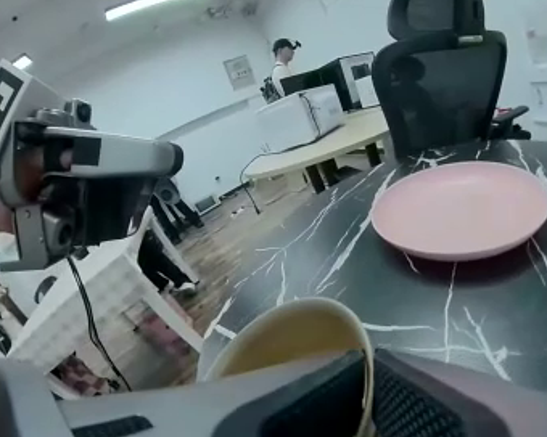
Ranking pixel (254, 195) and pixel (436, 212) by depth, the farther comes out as pixel (254, 195).
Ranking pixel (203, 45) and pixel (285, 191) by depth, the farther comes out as pixel (203, 45).
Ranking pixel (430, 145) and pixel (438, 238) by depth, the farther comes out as pixel (430, 145).
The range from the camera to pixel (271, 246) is 47.1 cm.
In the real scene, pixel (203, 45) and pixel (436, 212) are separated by 500.9 cm, point to point.
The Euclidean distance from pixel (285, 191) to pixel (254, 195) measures 72.5 cm.
